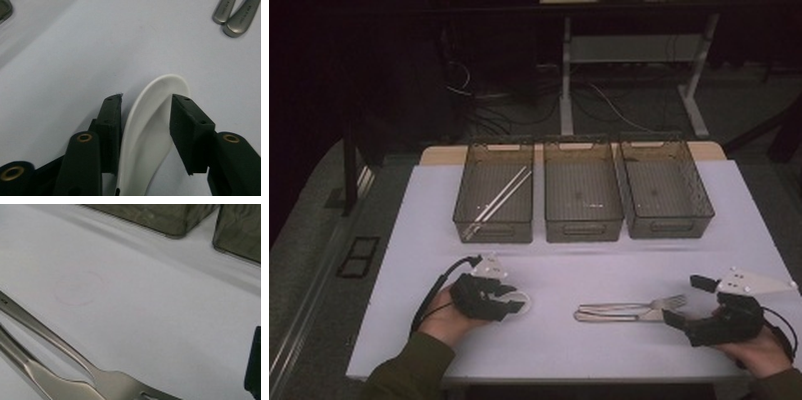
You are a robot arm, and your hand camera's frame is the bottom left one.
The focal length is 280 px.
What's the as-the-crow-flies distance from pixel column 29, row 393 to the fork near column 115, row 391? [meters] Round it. 0.05
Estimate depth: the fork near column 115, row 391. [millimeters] 152
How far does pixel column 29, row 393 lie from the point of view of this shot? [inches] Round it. 6
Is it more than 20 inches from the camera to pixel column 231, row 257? No
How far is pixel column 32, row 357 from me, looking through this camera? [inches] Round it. 7
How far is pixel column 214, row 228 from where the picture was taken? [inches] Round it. 9
